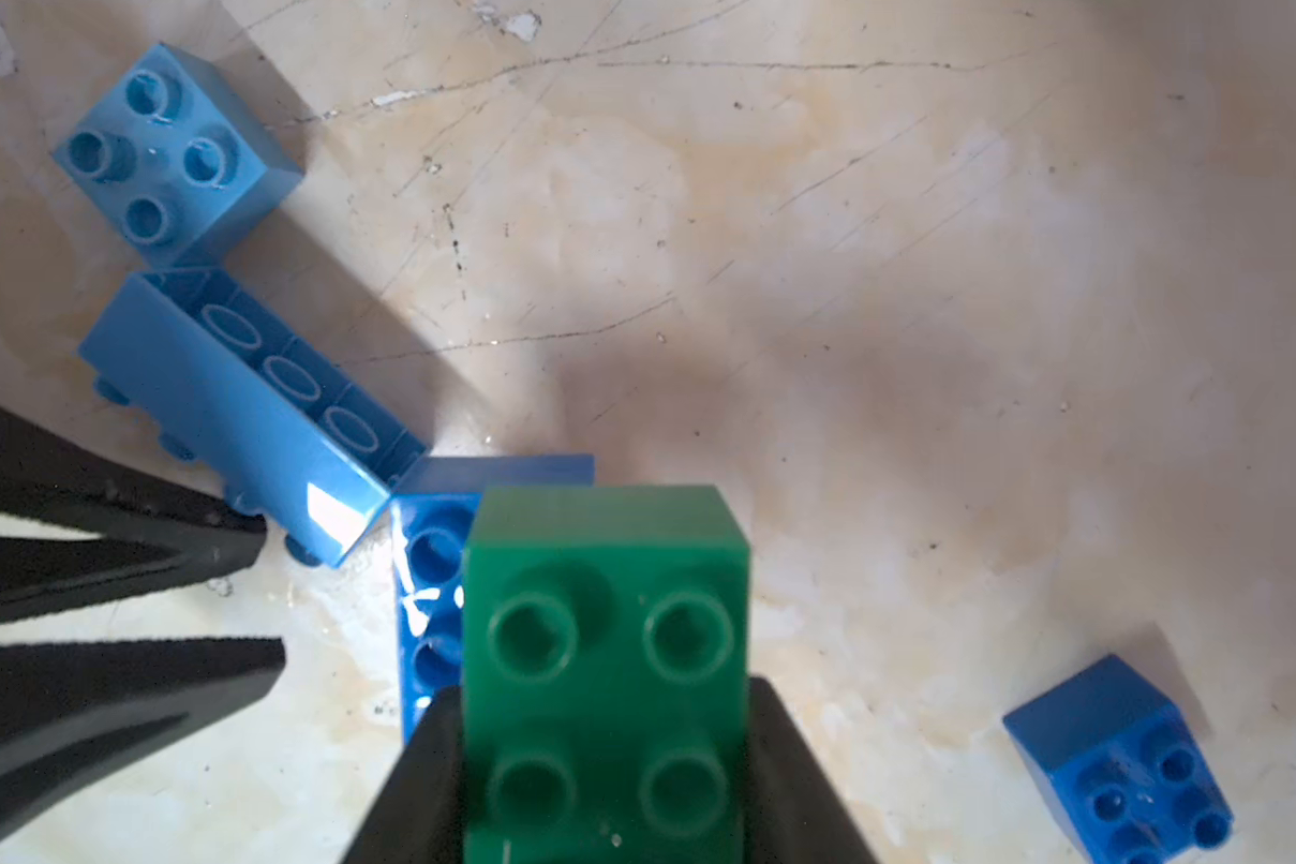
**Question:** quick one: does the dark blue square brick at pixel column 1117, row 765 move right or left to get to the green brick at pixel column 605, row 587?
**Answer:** left

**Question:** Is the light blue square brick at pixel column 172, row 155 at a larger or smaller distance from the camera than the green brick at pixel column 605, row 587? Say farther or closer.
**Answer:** farther

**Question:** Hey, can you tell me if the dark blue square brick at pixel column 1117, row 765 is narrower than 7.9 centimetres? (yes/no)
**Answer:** yes

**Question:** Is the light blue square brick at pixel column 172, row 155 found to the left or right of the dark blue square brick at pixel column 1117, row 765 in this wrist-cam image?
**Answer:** left

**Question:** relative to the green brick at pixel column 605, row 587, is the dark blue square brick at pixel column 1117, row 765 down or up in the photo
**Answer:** down

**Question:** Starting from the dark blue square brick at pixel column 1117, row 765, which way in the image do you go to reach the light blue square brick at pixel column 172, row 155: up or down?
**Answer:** up

